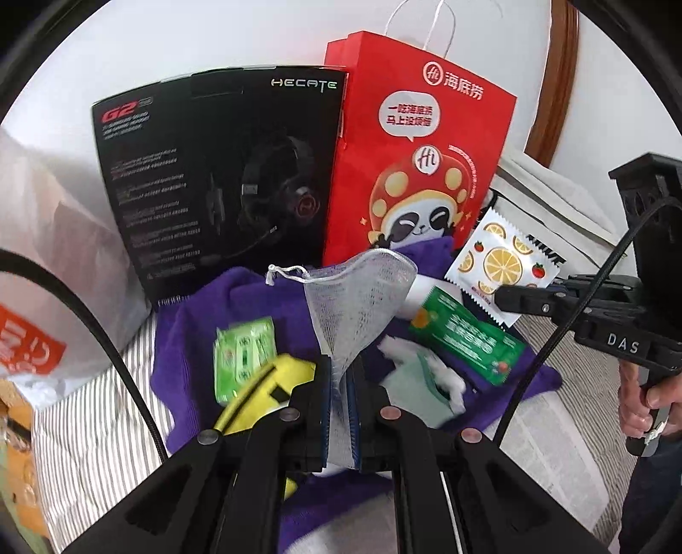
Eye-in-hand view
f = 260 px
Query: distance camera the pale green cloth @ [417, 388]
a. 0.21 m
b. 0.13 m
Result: a. 0.21 m
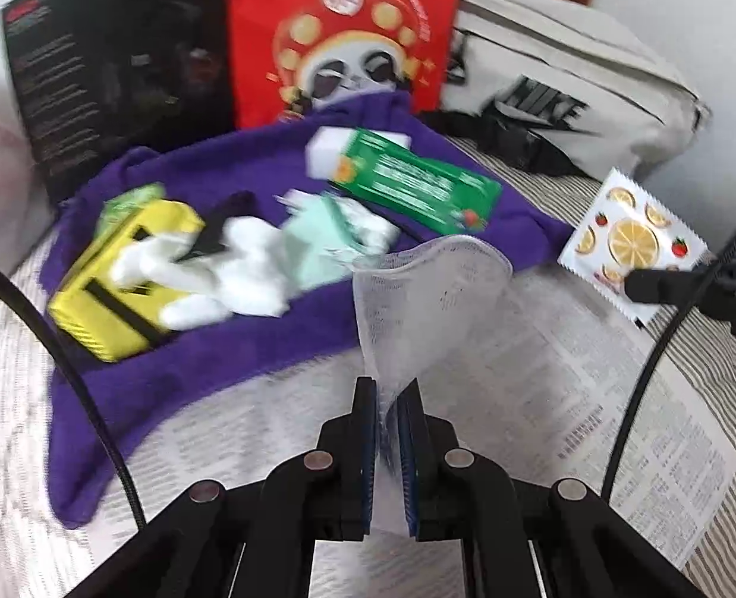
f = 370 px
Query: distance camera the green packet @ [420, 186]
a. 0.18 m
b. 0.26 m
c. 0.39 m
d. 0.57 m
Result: b. 0.26 m
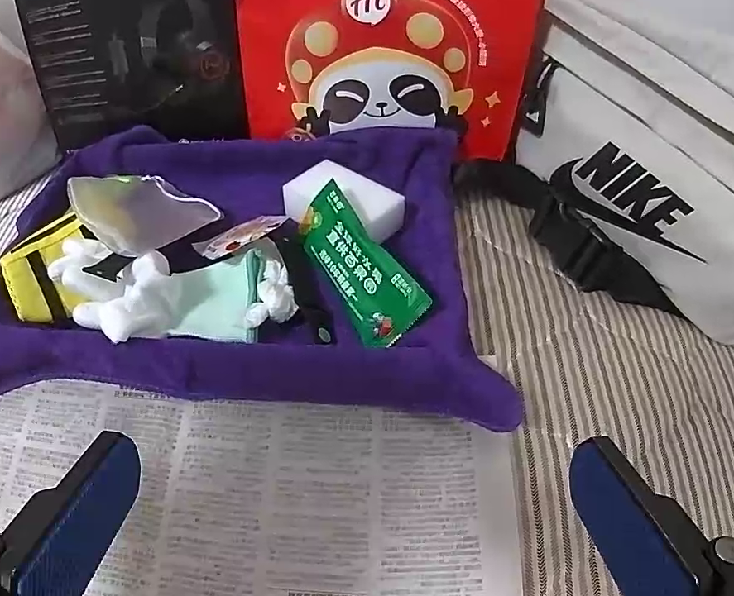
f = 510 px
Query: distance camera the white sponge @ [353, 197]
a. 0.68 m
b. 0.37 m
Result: b. 0.37 m
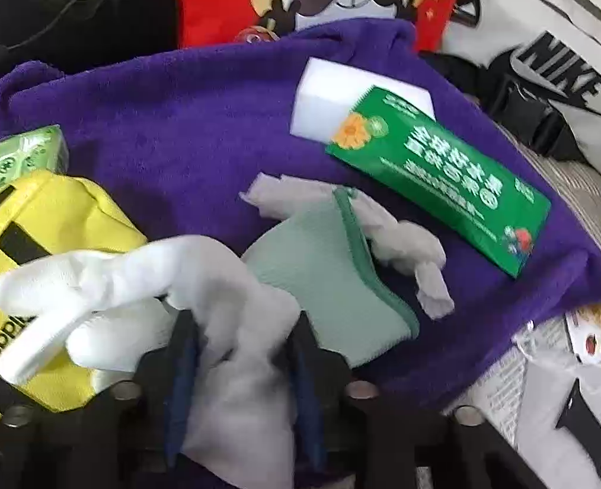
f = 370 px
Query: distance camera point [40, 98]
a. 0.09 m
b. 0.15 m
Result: b. 0.15 m
